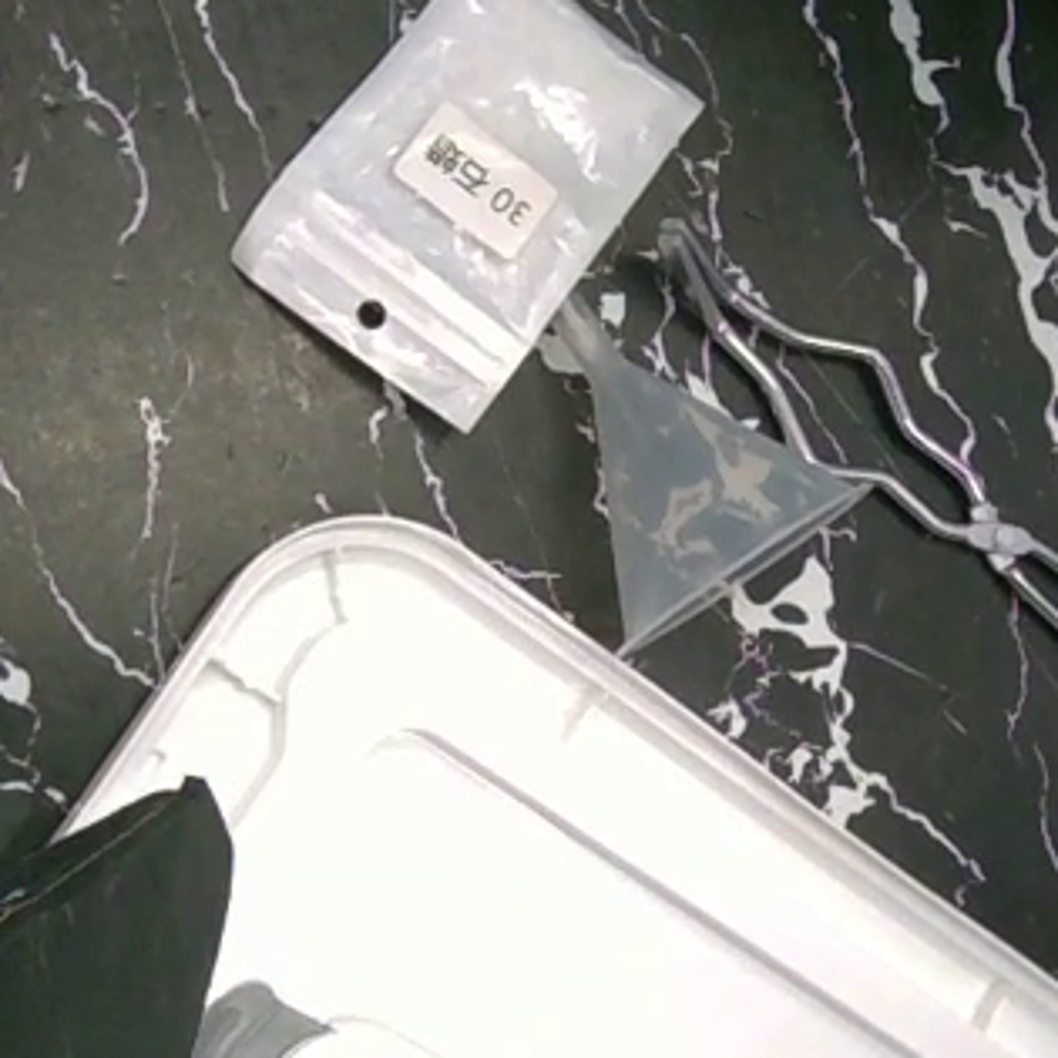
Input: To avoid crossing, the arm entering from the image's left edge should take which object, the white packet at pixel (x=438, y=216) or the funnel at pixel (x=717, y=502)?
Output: The white packet
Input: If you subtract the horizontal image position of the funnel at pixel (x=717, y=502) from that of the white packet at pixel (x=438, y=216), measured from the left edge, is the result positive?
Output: No
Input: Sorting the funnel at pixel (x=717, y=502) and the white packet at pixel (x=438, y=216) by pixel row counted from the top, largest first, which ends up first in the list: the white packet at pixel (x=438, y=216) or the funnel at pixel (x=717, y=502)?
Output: The funnel
